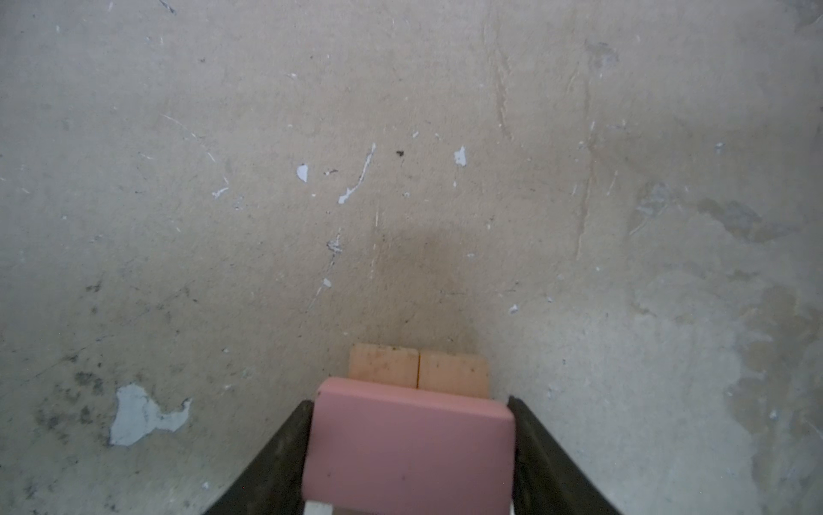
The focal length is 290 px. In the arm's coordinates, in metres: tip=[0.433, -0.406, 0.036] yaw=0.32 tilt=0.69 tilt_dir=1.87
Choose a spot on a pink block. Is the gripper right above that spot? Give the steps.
Pink block: at (409, 451)
Where the gripper would land: (407, 421)
Gap right in the image ≈ 0.000 m
Gap up in the image ≈ -0.003 m
Image right, in the arm's axes = (cos(yaw), sin(yaw)) = (cos(0.32), sin(0.32)) = (0.949, 0.315)
Image up, in the arm's axes = (-sin(yaw), cos(yaw)) = (-0.315, 0.949)
Move = gap right × image right + gap up × image up = 0.000 × (0.949, 0.315) + (-0.003) × (-0.315, 0.949) = (0.001, -0.003) m
New position = tip + move = (0.433, -0.406) + (0.001, -0.003) = (0.434, -0.409) m
Length of the move = √(0.001² + (-0.003)²) = 0.003 m
Lined up (within 0.02 m)? 0.003 < 0.02, so yes
